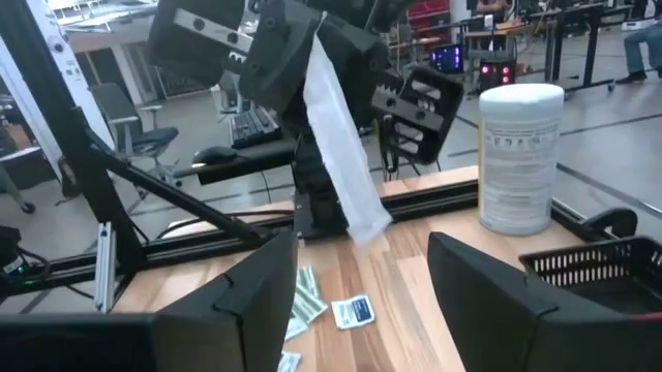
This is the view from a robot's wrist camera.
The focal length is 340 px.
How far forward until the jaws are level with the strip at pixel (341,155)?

Around 1.2 in forward.

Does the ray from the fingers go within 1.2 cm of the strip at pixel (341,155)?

No.

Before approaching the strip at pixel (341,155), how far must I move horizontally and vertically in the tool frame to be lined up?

It's 0.3 in left and 0.9 in up in the gripper's frame.

